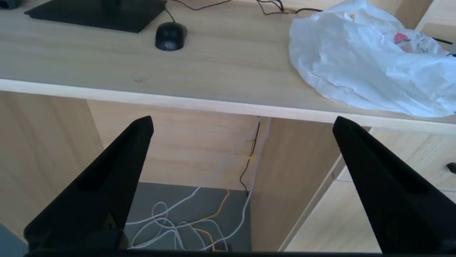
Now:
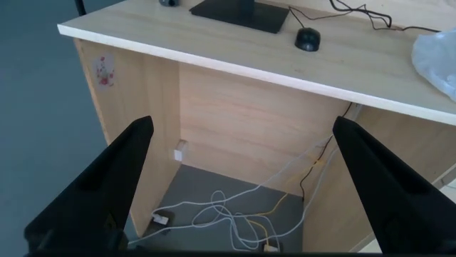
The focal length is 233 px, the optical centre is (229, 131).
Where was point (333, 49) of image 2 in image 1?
[200, 44]
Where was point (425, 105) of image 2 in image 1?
[281, 102]
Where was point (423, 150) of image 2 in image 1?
[318, 141]
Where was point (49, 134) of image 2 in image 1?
out of view
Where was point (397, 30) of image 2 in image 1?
[290, 13]
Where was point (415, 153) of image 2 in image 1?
[313, 144]
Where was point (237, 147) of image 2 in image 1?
[168, 153]
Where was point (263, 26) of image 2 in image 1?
[120, 25]
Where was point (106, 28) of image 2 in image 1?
out of view
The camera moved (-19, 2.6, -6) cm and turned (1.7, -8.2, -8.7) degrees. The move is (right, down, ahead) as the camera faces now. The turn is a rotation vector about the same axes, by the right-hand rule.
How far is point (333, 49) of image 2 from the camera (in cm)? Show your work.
Match in image 1: (200, 44)
Lens distortion: small
Corrected for the turn = (200, 44) rotated by (-1.7, 8.2, 8.7) degrees = (246, 51)
Parallax in x = 246 - 333 = -87 px
Pixels from centre = 246 - 229 = 17 px
Depth = (focal length * move right - pixels from centre * move ahead) / parallax = (233 * (-19) - 17 * (-6)) / (-87) = (-4427 - (-102)) / (-87) = -4325 / (-87) = 49.7 cm
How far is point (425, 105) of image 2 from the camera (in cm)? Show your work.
Match in image 1: (281, 102)
Lens distortion: small
Corrected for the turn = (281, 102) rotated by (-1.7, 8.2, 8.7) degrees = (321, 119)
Parallax in x = 321 - 425 = -104 px
Pixels from centre = 321 - 229 = 92 px
Depth = (focal length * move right - pixels from centre * move ahead) / parallax = (233 * (-19) - 92 * (-6)) / (-104) = (-4427 - (-552)) / (-104) = -3875 / (-104) = 37.3 cm
